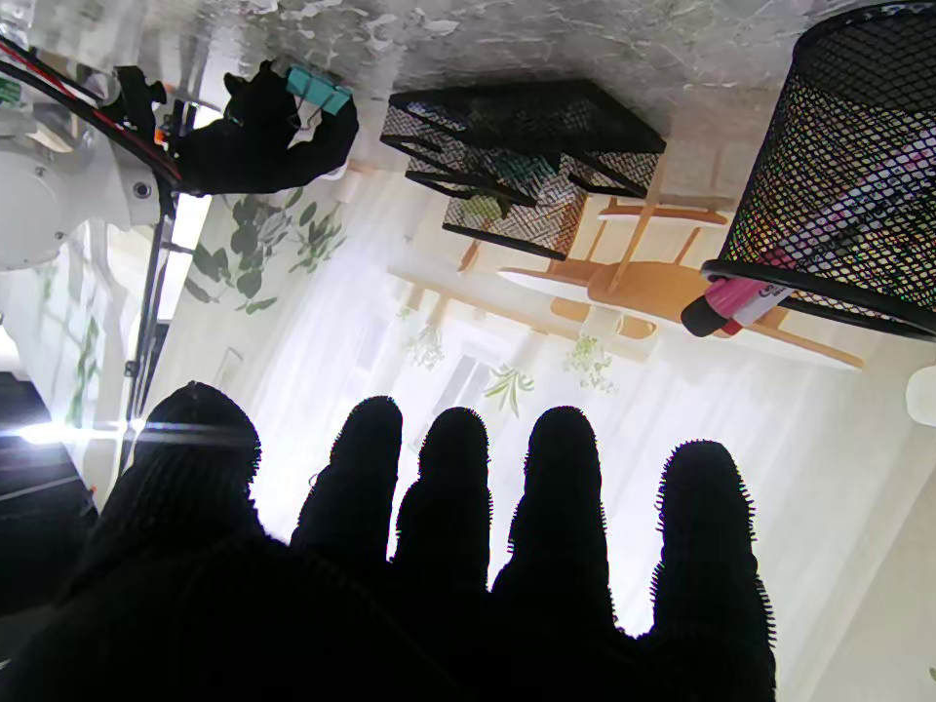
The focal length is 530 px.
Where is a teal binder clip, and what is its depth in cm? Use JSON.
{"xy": [319, 89], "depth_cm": 46.8}
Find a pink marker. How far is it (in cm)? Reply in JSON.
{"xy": [859, 215], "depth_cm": 18.5}
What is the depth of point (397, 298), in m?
0.882
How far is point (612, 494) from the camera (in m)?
0.513
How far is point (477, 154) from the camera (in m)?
0.416
